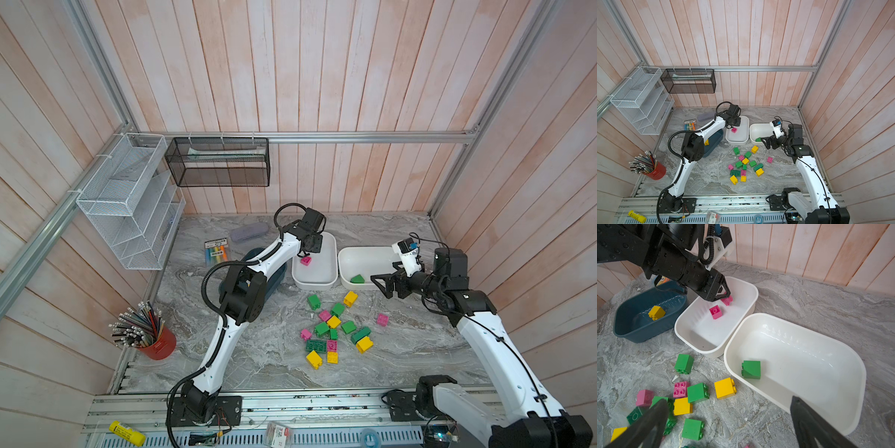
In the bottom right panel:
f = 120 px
In order to align with the dark teal tub near (x=634, y=334), should the arm translate left or right? Left.
What's the depth to the dark teal tub near (x=634, y=334)? Roughly is fine. Approx. 0.37 metres.
